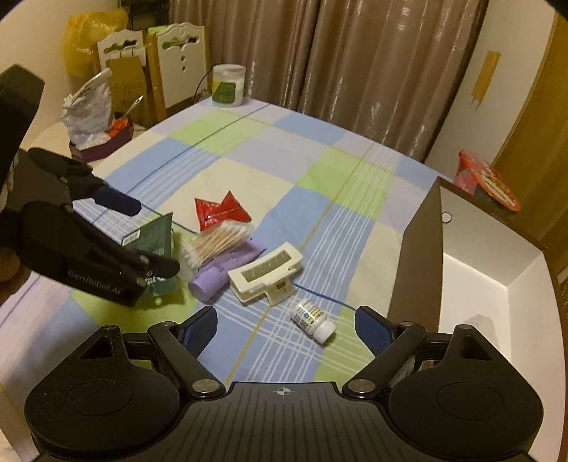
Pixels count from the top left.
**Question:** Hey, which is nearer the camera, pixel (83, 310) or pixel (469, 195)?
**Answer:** pixel (83, 310)

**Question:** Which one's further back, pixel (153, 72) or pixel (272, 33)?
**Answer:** pixel (272, 33)

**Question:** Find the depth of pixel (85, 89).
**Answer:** 71.4 cm

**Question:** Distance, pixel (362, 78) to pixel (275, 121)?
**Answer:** 99.0 cm

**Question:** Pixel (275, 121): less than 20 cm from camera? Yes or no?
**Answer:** no

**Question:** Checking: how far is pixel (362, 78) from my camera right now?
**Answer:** 119.1 cm

